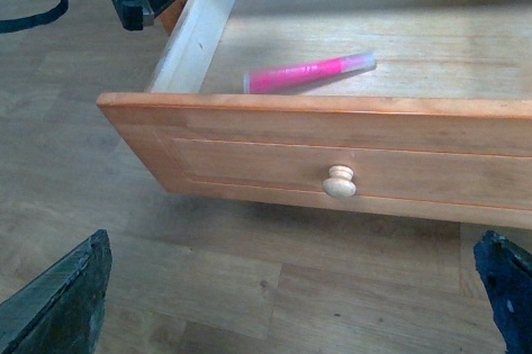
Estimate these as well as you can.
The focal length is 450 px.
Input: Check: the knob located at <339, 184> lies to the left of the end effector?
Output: Nope.
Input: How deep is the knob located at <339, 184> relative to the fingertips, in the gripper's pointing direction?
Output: 7.4 inches.
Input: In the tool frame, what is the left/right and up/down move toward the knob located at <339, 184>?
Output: Right: 2.2 inches, down: 4.7 inches.
